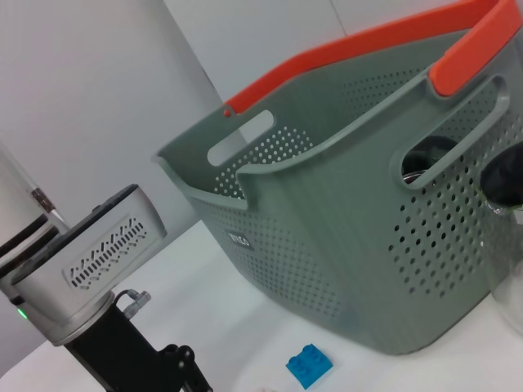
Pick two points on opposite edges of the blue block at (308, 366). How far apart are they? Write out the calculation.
Physical size ≈ 3.3 cm
Endpoints: (295, 377), (324, 353)
Size in pixels = √((324 - 295)² + (377 - 353)²) = 38 px
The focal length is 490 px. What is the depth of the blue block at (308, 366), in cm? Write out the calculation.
Depth = focal length × physical size / size in pixels = 490 × 3.3 / 38 = 42.6 cm
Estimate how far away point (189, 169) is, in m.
0.62
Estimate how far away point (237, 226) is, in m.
0.46
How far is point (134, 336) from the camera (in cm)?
36.1
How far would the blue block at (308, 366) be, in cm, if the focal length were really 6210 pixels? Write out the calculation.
Depth = focal length × physical size / size in pixels = 6210 × 3.3 / 38 = 539.3 cm
